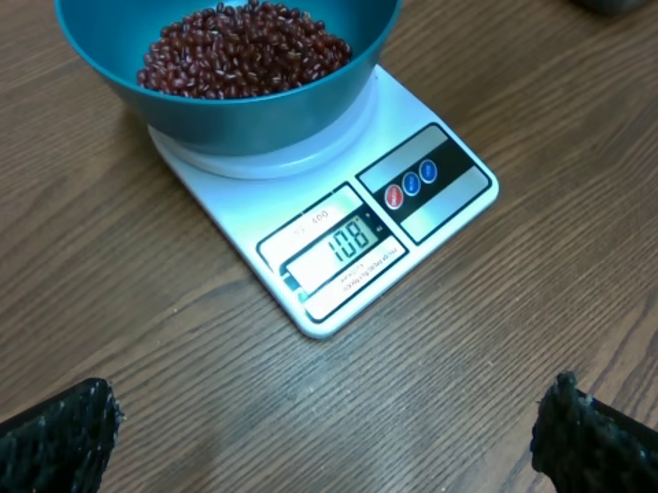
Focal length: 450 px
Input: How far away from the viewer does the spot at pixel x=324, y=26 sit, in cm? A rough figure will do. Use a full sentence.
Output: The spot at pixel x=324, y=26 sits 28 cm from the camera.
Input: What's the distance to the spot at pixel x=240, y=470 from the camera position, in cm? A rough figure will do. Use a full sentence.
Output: The spot at pixel x=240, y=470 sits 22 cm from the camera.
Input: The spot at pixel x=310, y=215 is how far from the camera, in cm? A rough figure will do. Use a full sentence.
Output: From the viewpoint of this photo, the spot at pixel x=310, y=215 is 25 cm away.
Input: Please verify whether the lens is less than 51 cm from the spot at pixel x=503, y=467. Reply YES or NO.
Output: YES.
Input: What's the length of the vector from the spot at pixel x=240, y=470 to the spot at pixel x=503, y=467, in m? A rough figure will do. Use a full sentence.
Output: As the crow flies, the spot at pixel x=240, y=470 to the spot at pixel x=503, y=467 is 0.13 m.
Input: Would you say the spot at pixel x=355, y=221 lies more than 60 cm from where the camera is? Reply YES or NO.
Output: NO.
